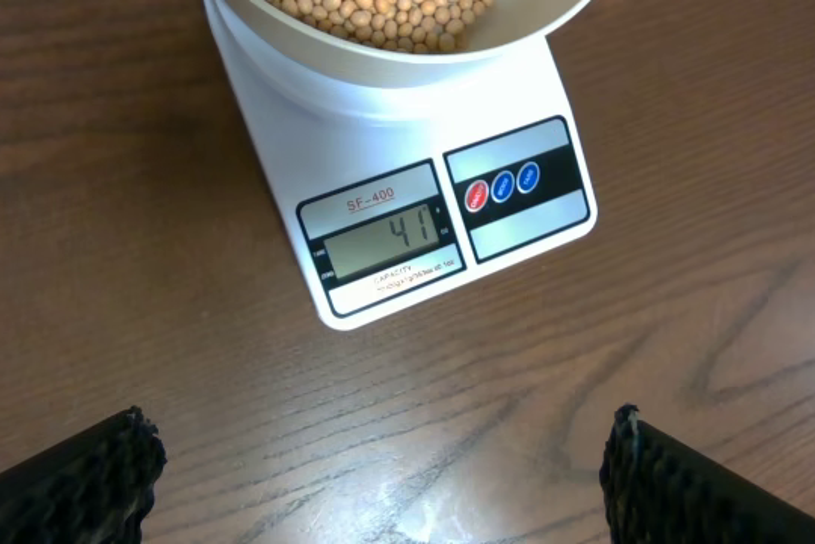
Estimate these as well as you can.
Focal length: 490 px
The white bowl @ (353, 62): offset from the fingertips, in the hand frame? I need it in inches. 0.4 to the left, 2.5 up and 3.8 forward
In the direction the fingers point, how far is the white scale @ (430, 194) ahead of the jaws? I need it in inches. 5.9
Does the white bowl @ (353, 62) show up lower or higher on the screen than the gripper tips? higher
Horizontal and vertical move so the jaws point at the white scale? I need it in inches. 0.8 to the right and 0.2 up
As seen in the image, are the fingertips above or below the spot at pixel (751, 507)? above
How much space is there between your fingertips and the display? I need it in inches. 5.6
